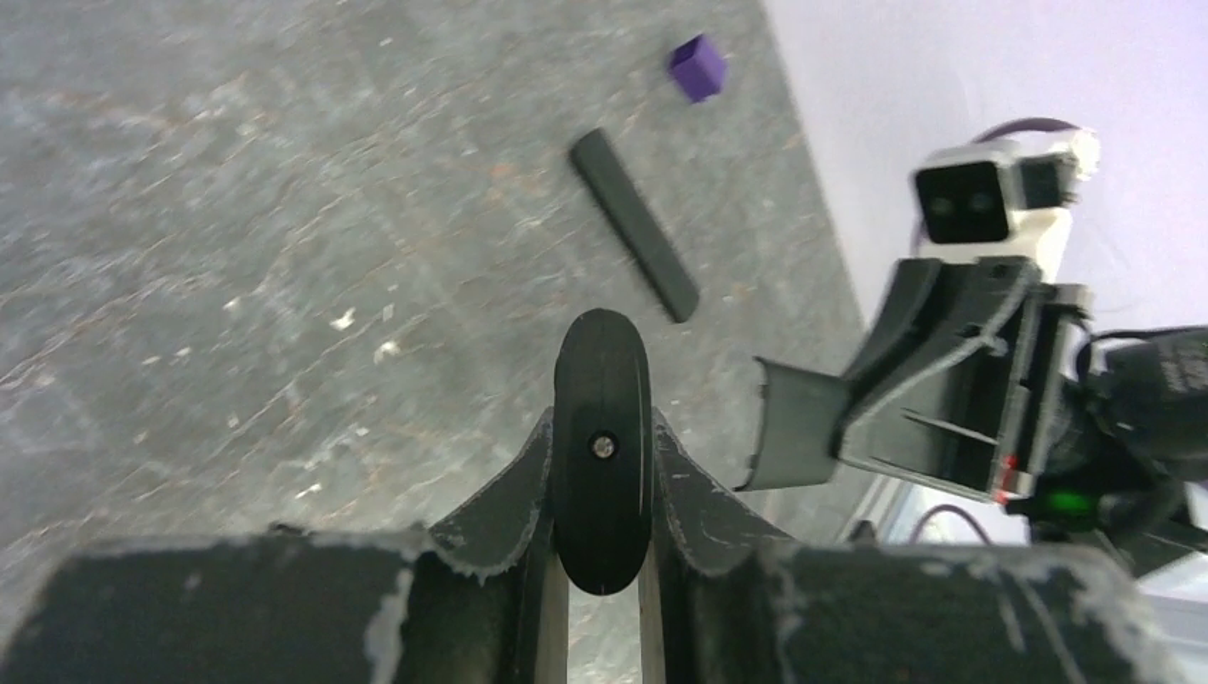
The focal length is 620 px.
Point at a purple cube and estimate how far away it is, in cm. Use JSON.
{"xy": [698, 64], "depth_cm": 50.6}
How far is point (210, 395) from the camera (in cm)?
24.0
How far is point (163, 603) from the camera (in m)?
0.032
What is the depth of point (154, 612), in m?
0.032
